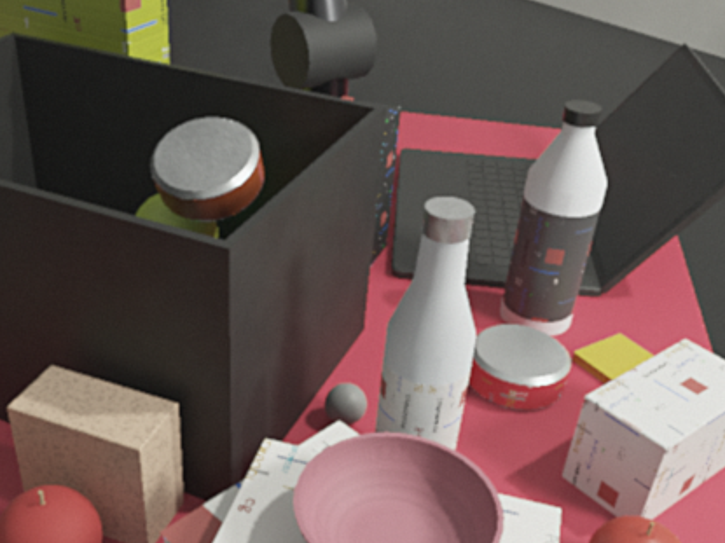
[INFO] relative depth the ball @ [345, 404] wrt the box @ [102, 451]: 14.6 centimetres
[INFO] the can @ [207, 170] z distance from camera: 66.1 centimetres
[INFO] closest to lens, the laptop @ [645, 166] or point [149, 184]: Point [149, 184]
